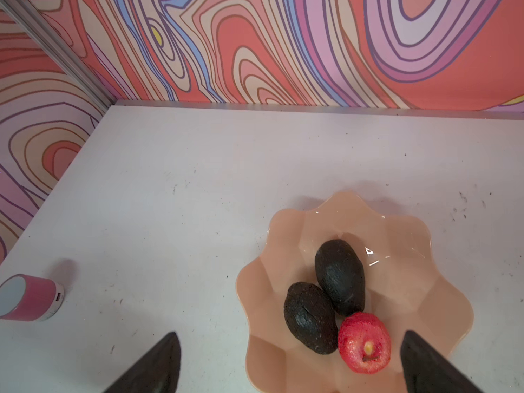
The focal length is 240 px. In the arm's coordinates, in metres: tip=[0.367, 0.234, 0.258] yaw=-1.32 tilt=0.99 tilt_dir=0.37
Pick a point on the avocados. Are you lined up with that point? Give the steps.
Avocados: at (341, 278)
Going straight down, the gripper lands at: (318, 348)
Gap right in the image ≈ 0.033 m
Gap up in the image ≈ 0.067 m
Image right, in the arm's axes = (cos(yaw), sin(yaw)) = (cos(-1.32), sin(-1.32)) = (0.248, -0.969)
Image up, in the arm's axes = (-sin(yaw), cos(yaw)) = (0.969, 0.248)
Move = gap right × image right + gap up × image up = 0.033 × (0.248, -0.969) + 0.067 × (0.969, 0.248) = (0.073, -0.015) m
New position = tip + move = (0.367, 0.234) + (0.073, -0.015) = (0.440, 0.219) m
Distance to move = √(0.073² + (-0.015)²) = 0.075 m
Lined up (within 0.02 m)? 0.075 ≥ 0.02, so no
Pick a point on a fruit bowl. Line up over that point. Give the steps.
Fruit bowl: at (418, 292)
Going straight down, the gripper lands at: (318, 348)
Gap right in the image ≈ 0.123 m
Gap up in the image ≈ 0.053 m
Image right, in the arm's axes = (cos(yaw), sin(yaw)) = (cos(-1.32), sin(-1.32)) = (0.248, -0.969)
Image up, in the arm's axes = (-sin(yaw), cos(yaw)) = (0.969, 0.248)
Move = gap right × image right + gap up × image up = 0.123 × (0.248, -0.969) + 0.053 × (0.969, 0.248) = (0.082, -0.106) m
New position = tip + move = (0.367, 0.234) + (0.082, -0.106) = (0.449, 0.128) m
Distance to move = √(0.082² + (-0.106)²) = 0.134 m
Already lined up (within 0.02 m)? 0.134 ≥ 0.02, so no
